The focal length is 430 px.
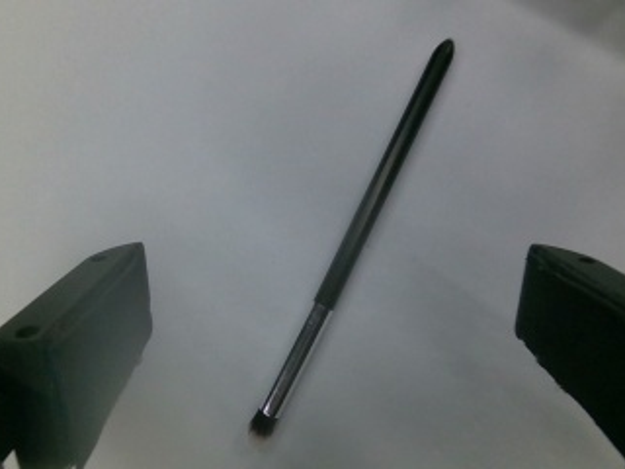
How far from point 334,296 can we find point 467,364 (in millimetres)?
49

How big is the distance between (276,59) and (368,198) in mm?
64

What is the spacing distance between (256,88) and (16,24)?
0.11 meters

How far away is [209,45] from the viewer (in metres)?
0.17

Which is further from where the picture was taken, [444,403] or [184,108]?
[184,108]

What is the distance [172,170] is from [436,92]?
0.10 m

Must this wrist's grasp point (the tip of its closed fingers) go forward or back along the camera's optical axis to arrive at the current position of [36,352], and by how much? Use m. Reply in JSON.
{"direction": "back", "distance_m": 0.055}

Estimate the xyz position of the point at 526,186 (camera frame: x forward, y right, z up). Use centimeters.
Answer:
(14.6, 7.2, 1.6)

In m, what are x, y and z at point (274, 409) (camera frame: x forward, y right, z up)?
(0.147, -0.013, -0.061)

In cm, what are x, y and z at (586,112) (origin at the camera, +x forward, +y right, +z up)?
(14.7, 9.3, 4.1)

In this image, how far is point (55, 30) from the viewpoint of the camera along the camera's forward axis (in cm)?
17.3

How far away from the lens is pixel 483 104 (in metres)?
0.15

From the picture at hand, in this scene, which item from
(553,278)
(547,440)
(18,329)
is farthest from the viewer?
(547,440)

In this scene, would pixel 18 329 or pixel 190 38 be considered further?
pixel 190 38

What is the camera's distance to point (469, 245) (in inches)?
5.76

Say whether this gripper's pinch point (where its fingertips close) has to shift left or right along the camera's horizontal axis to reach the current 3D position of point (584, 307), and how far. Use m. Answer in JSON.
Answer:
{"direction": "right", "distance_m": 0.045}

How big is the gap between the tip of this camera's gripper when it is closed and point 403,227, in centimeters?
4.7

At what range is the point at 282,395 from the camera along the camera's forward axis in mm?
147

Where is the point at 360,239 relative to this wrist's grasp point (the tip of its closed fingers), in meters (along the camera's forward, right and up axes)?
(0.037, 0.013, 0.005)

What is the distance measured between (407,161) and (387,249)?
0.105 feet

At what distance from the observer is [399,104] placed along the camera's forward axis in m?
0.15

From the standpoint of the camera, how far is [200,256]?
0.514 feet

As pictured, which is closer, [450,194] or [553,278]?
[553,278]

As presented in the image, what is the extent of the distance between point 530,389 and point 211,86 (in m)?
0.15

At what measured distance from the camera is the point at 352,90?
15.6cm

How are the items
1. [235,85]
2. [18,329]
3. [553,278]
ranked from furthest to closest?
[235,85]
[553,278]
[18,329]

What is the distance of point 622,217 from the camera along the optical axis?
0.465ft
